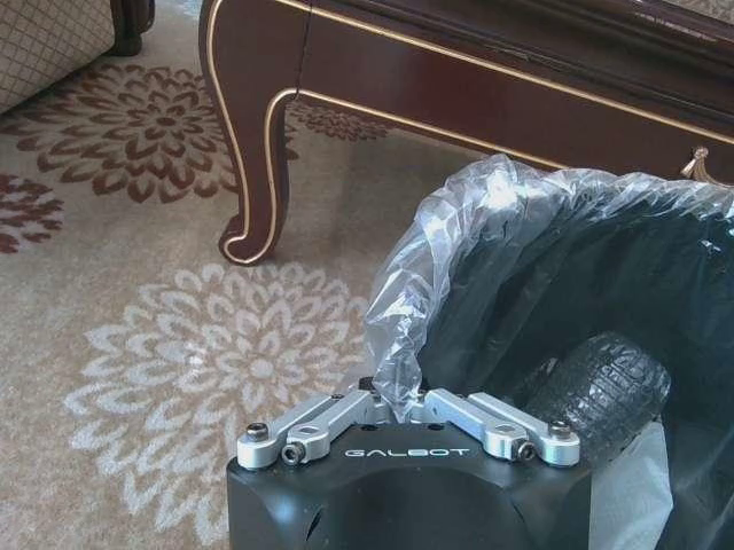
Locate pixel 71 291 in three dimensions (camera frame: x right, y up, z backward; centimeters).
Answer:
(-42.0, -1.3, -63.2)

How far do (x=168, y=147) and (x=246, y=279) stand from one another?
403 millimetres

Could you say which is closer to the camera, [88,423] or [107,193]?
[88,423]

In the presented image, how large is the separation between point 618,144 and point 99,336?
28.01 inches

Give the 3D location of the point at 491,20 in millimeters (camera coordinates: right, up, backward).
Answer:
(127, 275, -468)

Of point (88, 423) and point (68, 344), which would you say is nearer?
point (88, 423)

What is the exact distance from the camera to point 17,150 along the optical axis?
2.644 feet

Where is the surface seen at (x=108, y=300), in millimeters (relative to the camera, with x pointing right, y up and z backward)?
(-371, -26, -637)

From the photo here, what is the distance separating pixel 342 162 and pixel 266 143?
0.481 meters

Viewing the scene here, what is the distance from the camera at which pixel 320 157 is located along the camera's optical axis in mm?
1057

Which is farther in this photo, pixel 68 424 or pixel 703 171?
pixel 703 171

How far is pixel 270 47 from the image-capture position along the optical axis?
51.3cm

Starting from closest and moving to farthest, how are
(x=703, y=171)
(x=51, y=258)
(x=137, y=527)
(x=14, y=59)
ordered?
(x=137, y=527), (x=703, y=171), (x=51, y=258), (x=14, y=59)

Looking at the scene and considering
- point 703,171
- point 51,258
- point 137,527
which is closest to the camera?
point 137,527

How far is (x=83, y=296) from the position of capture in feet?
2.070

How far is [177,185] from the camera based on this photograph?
85.3 cm

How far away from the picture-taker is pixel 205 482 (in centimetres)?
50.3

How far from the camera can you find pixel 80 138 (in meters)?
0.879

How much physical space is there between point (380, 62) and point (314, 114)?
739 mm

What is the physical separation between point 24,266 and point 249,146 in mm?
371

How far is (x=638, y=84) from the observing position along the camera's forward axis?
50.4cm

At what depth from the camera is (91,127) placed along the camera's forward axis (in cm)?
91.2

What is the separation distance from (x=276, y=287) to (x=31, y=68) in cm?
62.8
